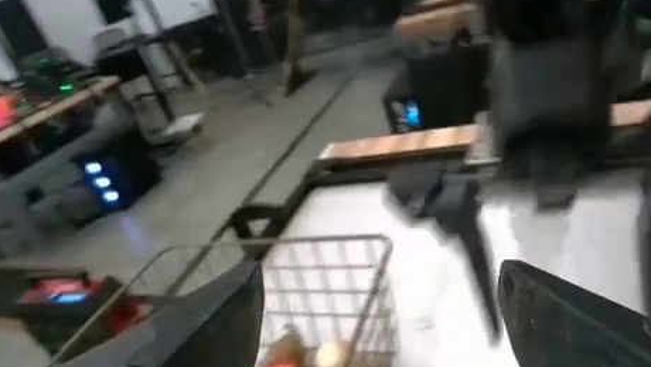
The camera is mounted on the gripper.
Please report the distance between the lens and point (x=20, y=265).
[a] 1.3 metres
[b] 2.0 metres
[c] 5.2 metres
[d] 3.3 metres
d
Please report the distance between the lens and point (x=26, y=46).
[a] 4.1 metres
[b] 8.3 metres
a
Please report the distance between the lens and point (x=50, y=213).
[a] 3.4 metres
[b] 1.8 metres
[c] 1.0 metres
a
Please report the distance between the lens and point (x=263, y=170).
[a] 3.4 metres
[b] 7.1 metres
a
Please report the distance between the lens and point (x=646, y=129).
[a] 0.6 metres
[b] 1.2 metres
a
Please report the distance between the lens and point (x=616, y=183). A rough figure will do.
0.6 metres.
